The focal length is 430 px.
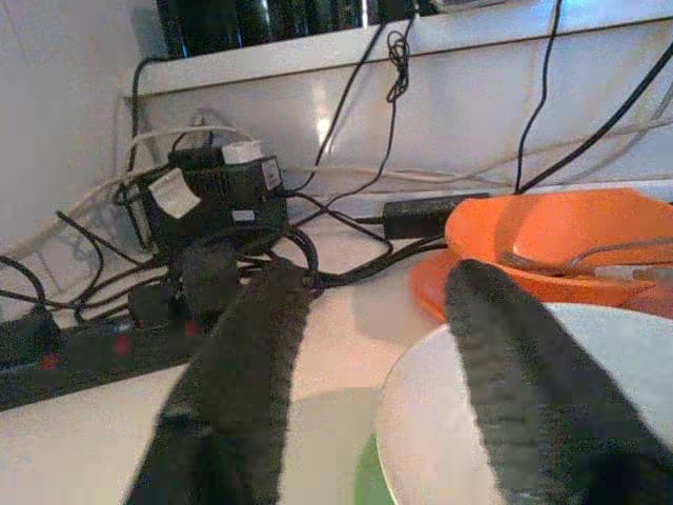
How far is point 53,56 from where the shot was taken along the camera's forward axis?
1.701 feet

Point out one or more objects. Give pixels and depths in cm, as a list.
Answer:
- power strip [63, 359]: 33.8 cm

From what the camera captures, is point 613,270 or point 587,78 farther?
point 587,78

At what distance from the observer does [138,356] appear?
33.9 centimetres

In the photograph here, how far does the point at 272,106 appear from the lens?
575 mm

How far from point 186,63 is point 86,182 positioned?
208 mm

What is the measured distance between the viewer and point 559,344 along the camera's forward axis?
0.217ft

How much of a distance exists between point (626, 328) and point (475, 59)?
376 millimetres

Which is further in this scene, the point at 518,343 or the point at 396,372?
the point at 396,372

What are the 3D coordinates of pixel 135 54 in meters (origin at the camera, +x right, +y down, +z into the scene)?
(-0.308, -0.304, 0.632)

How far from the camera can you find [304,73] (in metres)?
0.54

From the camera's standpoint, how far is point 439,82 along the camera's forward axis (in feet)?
1.64

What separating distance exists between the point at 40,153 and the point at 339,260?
1.253ft

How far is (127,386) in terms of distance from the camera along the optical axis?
0.33 meters

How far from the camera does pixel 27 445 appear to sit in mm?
289

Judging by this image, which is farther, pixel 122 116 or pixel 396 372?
pixel 122 116

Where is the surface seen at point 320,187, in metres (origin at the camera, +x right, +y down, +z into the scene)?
(-0.027, -0.094, 0.586)

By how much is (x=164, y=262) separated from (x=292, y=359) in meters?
0.49
